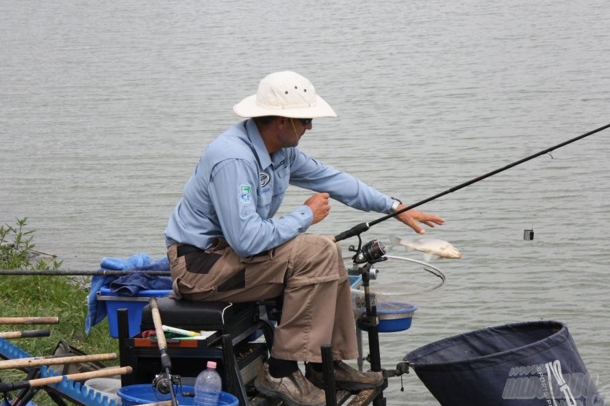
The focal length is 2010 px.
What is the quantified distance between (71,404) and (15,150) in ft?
52.3

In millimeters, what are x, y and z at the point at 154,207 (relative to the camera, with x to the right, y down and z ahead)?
(-1426, 45, 19063)

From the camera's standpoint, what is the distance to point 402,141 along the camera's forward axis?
21450 mm

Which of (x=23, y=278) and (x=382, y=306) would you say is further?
(x=23, y=278)

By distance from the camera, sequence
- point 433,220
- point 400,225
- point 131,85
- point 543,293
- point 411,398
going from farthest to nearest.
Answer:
point 131,85 > point 400,225 > point 543,293 > point 411,398 > point 433,220

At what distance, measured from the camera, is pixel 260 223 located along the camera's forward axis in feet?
23.3

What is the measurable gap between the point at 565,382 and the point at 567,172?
11.5m

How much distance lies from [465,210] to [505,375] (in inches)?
390

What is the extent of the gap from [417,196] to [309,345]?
10531 millimetres

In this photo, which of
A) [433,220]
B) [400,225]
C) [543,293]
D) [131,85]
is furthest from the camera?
[131,85]

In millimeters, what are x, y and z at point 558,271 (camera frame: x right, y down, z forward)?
(1813, 490, 14416)

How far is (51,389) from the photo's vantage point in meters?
7.37

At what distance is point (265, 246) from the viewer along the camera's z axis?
7122 millimetres

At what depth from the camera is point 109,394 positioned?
8214 millimetres

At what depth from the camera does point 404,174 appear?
19093mm

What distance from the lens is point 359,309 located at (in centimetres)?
874

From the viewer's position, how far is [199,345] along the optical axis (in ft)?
23.2

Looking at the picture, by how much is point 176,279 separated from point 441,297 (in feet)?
19.5

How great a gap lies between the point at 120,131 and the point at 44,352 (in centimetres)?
1476

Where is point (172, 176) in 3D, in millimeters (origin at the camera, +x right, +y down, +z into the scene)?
(-1373, -277, 20921)

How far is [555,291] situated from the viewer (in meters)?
13.7

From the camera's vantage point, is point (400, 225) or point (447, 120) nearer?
point (400, 225)
